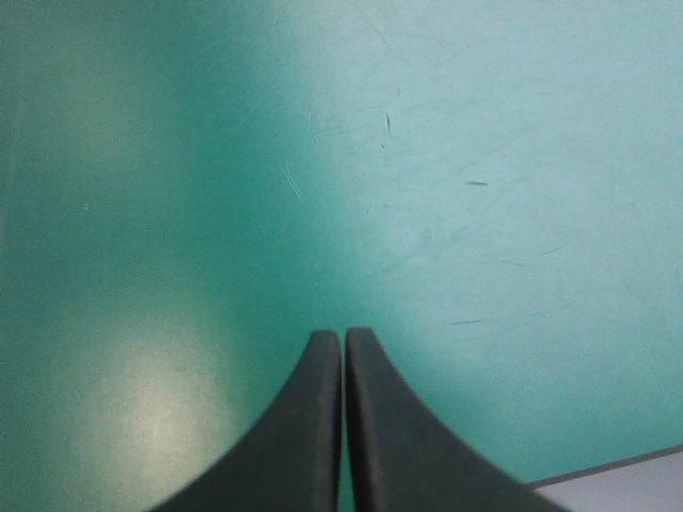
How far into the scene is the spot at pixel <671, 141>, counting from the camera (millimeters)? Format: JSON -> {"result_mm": 234}
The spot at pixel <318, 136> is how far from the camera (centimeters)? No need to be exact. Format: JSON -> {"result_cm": 25}
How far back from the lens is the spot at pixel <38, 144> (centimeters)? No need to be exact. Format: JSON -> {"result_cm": 26}
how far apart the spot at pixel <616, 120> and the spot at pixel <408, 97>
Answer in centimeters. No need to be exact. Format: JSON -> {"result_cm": 9}
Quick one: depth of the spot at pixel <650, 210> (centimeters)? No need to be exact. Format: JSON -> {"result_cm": 23}
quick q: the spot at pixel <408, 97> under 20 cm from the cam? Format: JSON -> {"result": false}
